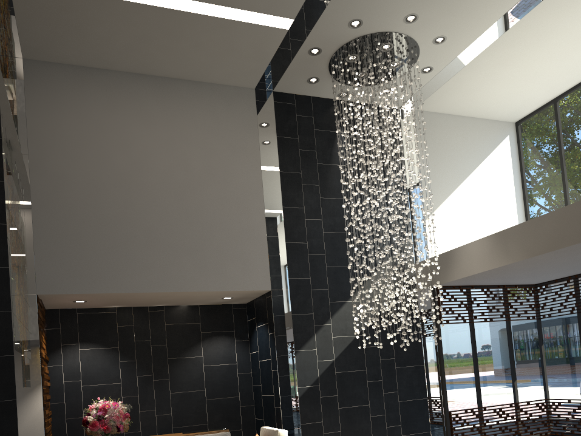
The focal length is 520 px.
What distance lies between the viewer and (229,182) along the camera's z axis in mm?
8153

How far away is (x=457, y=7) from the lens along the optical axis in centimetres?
744

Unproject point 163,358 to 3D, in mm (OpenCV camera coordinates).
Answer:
(-2063, 2229, 8206)

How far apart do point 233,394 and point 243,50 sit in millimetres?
5162

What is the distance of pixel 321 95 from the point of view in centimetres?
917

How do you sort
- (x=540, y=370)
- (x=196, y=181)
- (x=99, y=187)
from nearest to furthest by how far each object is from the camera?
(x=99, y=187), (x=196, y=181), (x=540, y=370)

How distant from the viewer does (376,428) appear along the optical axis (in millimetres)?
7832

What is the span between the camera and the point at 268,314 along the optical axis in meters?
7.96

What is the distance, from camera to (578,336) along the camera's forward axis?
29.0 feet

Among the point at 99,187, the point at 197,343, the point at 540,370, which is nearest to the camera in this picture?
the point at 99,187

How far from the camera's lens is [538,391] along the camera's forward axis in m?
9.23

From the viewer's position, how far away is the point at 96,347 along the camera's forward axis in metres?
7.90

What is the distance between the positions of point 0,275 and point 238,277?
10.2ft

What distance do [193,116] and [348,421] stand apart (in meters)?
5.14

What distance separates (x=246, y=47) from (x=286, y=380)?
464 centimetres

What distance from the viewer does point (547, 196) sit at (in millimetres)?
9857

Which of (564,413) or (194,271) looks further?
(564,413)

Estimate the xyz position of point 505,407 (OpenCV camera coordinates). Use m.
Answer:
(3.82, 3.27, 8.79)

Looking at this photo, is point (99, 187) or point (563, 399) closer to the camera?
point (99, 187)

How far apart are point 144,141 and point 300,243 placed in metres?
2.68

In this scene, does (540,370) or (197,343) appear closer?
(197,343)

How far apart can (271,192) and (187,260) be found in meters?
1.72

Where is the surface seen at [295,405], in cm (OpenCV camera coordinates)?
(7, 276, 746)
